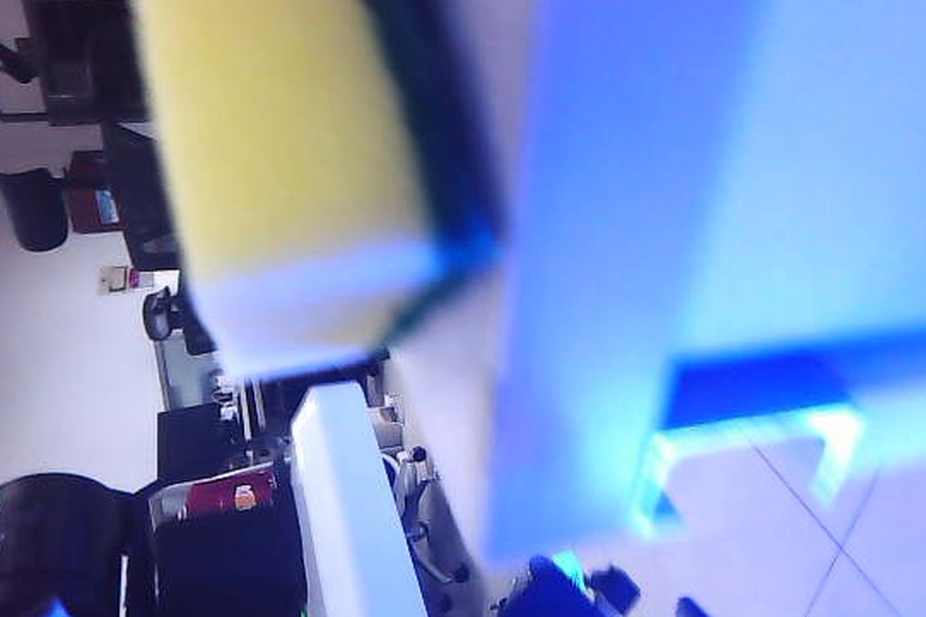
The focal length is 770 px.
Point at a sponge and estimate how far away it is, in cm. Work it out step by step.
Position in the image: (269, 110)
Opposite edges: (157, 143), (463, 79)
Size in the image = √((463 - 157)² + (143 - 79)²) = 313 px
Physical size ≈ 3.4 cm
Distance from the camera = focal length × physical size / size in the image = 770 × 3.4 / 313 = 8.4 cm
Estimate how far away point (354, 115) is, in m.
0.08
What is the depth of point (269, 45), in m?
0.08
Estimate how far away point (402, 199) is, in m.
0.08
